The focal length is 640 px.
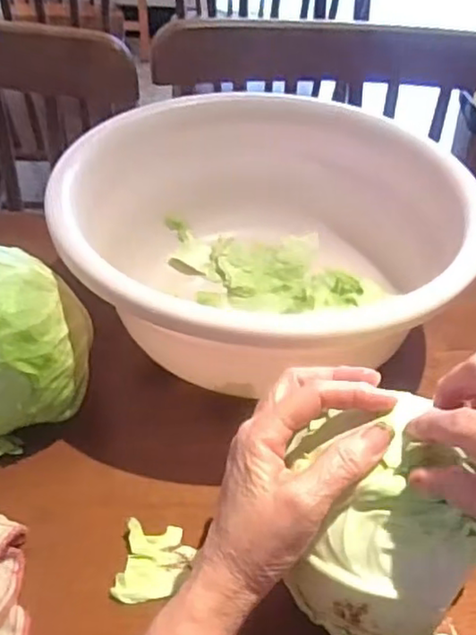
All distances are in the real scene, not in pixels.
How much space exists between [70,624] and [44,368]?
0.17 meters

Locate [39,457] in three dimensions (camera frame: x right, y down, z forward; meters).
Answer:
(-0.143, 0.104, 0.463)

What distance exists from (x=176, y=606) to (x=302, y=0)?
1.30 m

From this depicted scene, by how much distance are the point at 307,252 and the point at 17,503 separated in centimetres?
36.8

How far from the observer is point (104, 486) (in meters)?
0.44

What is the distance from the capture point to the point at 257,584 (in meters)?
0.29

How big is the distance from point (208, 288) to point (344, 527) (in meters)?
0.36

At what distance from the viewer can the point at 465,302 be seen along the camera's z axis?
0.63m

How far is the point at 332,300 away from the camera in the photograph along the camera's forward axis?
56.9 centimetres

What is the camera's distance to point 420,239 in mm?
620

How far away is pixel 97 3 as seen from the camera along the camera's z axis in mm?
1309

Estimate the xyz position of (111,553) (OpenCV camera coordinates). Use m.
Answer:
(-0.083, 0.156, 0.406)

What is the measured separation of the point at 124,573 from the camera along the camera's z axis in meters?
0.40

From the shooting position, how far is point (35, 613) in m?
0.38

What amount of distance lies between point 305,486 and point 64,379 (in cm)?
23.1

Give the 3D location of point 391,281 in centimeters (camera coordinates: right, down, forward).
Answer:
(15.6, -3.3, 65.5)

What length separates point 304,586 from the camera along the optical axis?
331 mm
